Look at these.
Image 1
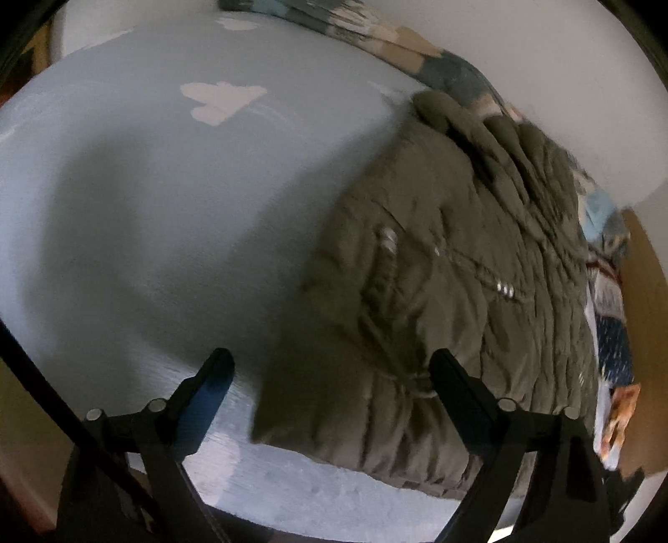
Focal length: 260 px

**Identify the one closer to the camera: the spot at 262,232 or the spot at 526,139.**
The spot at 262,232.

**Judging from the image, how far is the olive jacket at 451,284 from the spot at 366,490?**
145 millimeters.

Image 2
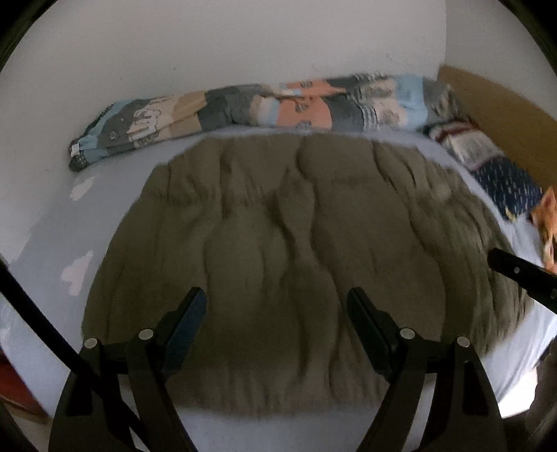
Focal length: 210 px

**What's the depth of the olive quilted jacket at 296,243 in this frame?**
168 millimeters.

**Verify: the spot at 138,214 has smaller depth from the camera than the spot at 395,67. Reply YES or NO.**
YES.

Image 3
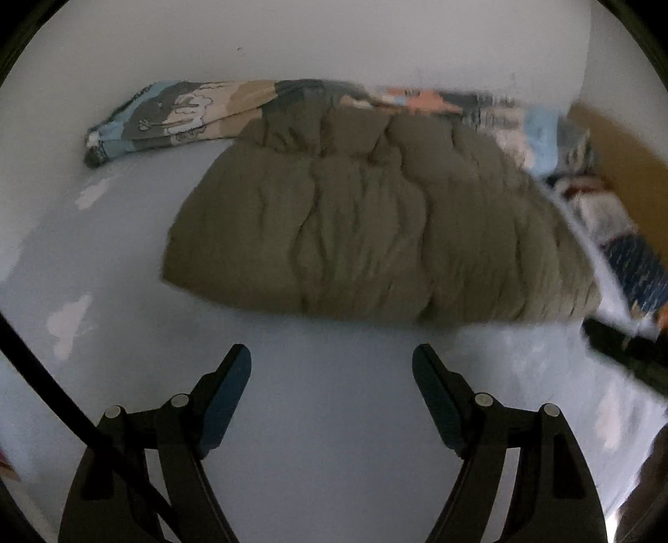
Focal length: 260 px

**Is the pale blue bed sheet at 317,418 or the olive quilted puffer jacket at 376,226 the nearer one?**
The pale blue bed sheet.

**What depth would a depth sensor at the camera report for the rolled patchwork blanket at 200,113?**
506 millimeters.

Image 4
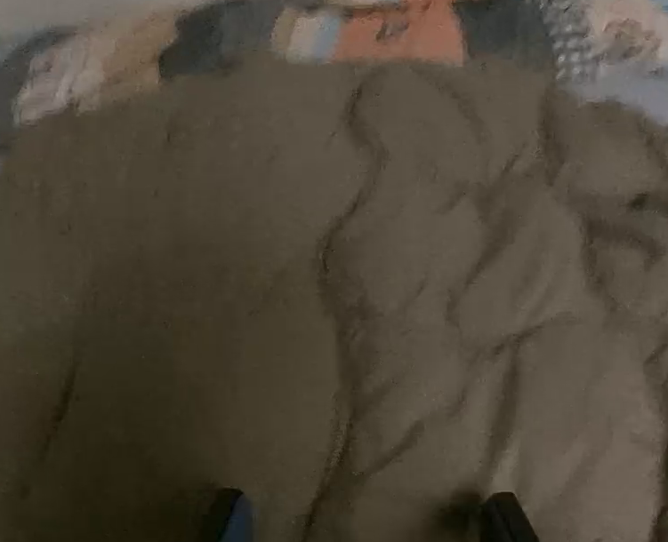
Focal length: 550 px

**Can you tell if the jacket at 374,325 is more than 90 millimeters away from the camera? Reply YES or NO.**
YES.

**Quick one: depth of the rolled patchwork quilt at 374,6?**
743 millimeters.

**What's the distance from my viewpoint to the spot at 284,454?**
137 millimeters.

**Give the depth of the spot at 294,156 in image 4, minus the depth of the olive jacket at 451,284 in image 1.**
80 millimeters.

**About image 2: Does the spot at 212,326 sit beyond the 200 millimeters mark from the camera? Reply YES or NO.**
NO.

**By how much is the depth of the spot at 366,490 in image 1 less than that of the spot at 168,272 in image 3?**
75 millimeters.

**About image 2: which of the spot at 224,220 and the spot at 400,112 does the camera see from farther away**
The spot at 400,112.

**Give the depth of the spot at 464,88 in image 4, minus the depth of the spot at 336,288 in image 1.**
150 millimeters.

